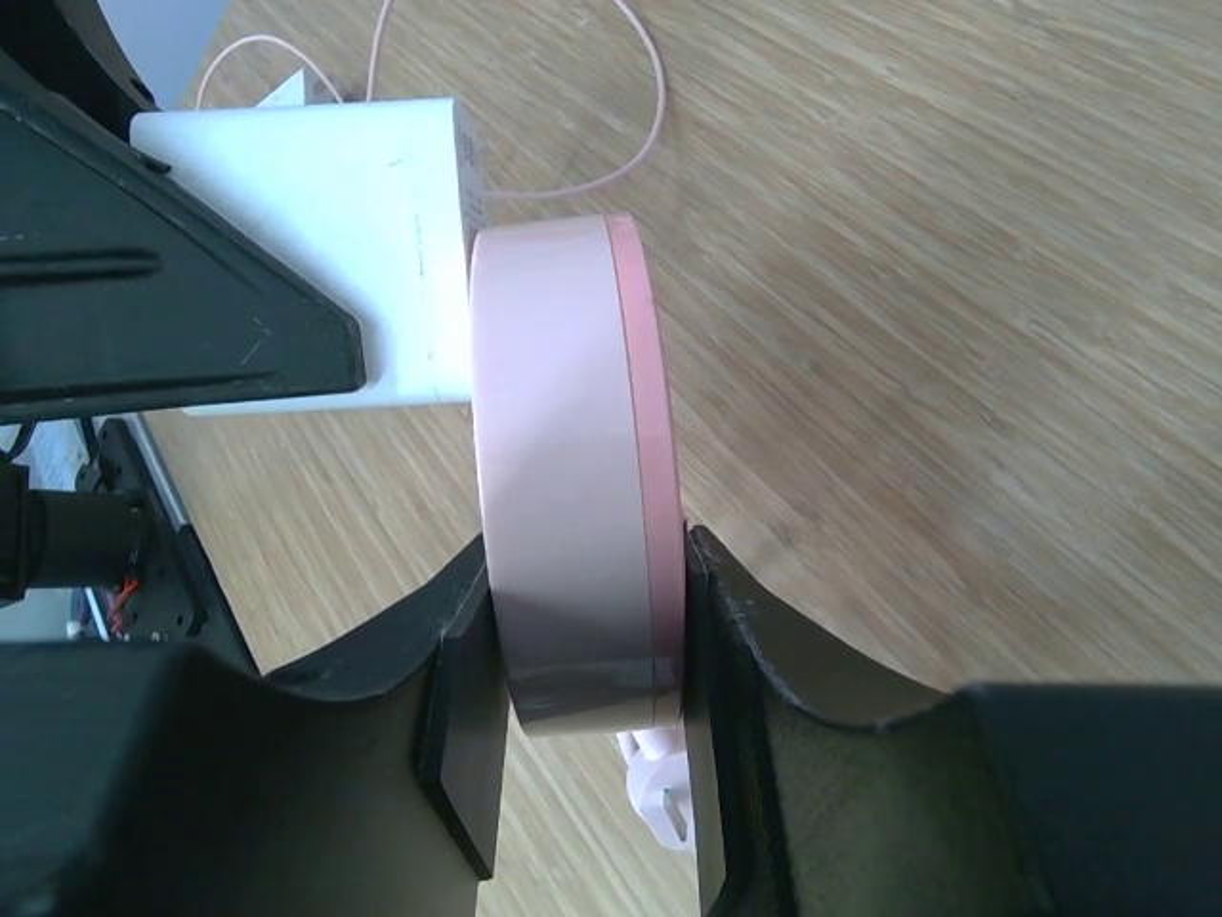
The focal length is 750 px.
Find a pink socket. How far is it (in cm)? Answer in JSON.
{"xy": [575, 440], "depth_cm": 10.4}
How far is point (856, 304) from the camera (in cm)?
25.9
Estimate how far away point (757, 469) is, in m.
0.272
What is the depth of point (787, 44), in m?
0.285
